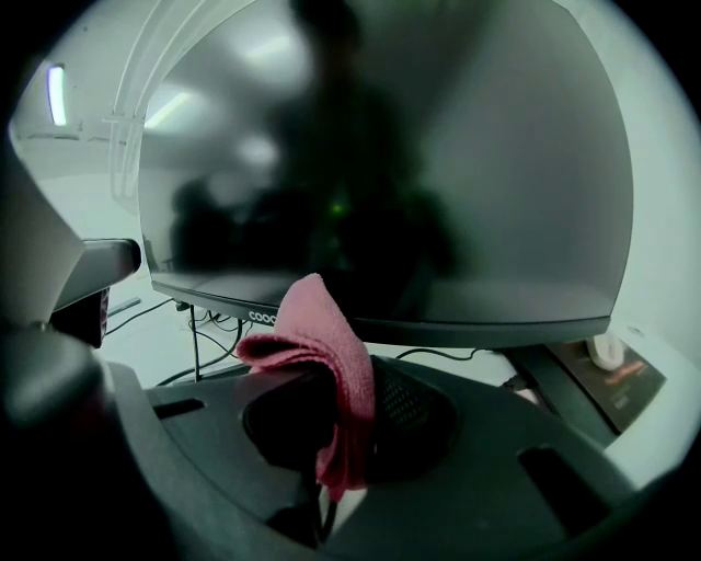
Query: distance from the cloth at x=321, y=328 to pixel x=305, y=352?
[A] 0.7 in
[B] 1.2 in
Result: A
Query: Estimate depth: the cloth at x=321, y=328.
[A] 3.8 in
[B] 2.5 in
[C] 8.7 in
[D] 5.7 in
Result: A
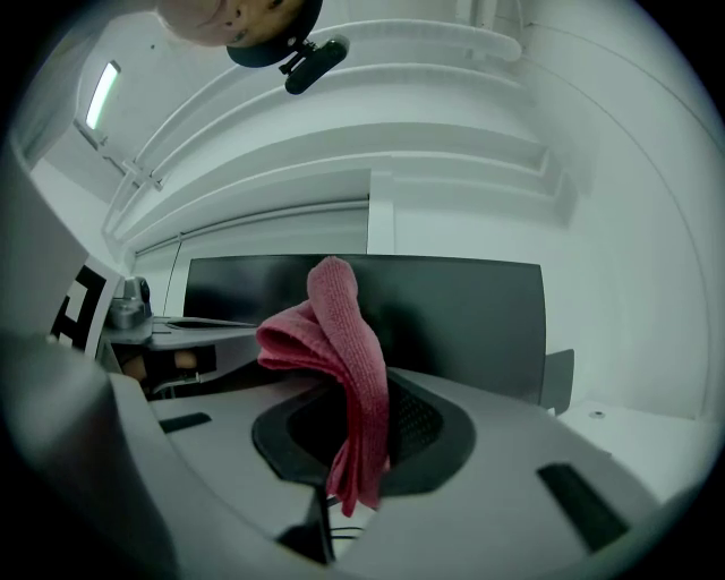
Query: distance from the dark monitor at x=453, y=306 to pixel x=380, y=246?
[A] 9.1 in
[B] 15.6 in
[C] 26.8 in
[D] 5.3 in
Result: B
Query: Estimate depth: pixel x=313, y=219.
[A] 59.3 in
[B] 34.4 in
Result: B
